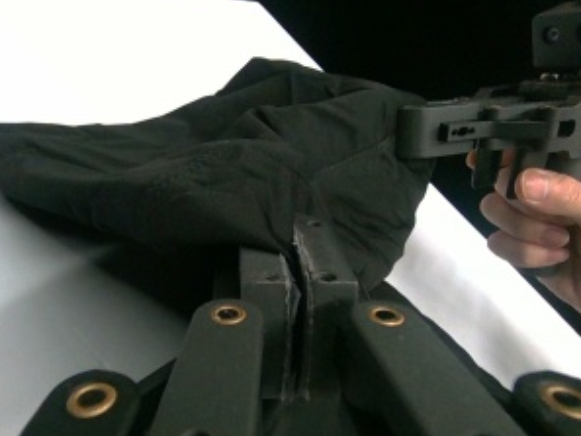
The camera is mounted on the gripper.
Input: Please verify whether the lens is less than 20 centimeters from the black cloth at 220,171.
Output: yes
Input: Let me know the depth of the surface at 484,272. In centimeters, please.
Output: ~40.5 centimeters
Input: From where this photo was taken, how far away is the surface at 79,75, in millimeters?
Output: ~218 millimeters
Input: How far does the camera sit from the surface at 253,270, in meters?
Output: ~0.087 meters
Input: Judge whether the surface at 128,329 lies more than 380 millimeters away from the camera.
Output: no
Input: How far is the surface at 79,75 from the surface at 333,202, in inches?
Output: ~6.2 inches
